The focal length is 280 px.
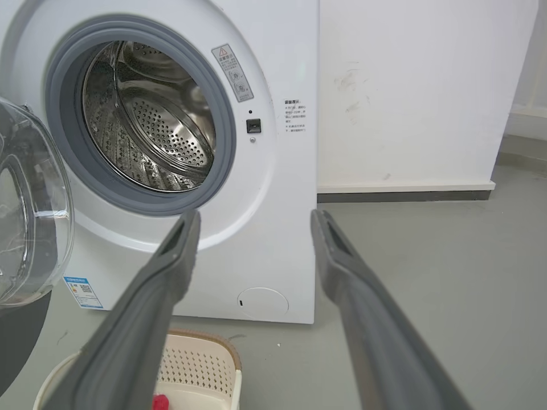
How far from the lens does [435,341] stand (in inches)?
24.70

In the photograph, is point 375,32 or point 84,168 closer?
point 84,168

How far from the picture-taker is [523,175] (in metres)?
1.259

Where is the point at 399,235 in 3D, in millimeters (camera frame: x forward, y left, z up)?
(964, -409, -99)

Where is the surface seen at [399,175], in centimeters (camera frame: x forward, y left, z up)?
(108.2, -45.9, 11.1)

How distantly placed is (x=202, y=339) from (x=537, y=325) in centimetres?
73.3

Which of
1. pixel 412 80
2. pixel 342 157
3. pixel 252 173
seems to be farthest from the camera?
pixel 342 157

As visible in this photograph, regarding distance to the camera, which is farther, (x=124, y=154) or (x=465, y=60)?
(x=465, y=60)

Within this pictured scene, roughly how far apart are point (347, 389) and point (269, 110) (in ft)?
1.751

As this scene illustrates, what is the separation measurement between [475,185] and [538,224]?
217mm

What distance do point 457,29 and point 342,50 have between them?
0.326m

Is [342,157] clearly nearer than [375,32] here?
No

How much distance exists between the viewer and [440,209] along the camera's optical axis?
107.6 cm

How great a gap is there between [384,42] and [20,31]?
35.35 inches

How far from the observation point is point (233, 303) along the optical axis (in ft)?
2.096

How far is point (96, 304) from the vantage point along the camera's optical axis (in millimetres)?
697

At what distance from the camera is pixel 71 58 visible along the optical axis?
1.353 feet

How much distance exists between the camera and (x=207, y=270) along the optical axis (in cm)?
59.1

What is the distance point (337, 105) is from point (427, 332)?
27.99 inches

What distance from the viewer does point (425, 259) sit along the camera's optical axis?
85.8cm

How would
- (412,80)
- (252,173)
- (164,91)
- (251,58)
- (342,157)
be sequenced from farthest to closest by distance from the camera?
(342,157) > (412,80) > (164,91) > (252,173) > (251,58)

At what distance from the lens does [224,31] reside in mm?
376

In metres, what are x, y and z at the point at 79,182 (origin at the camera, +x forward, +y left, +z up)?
(0.527, 0.385, 0.045)
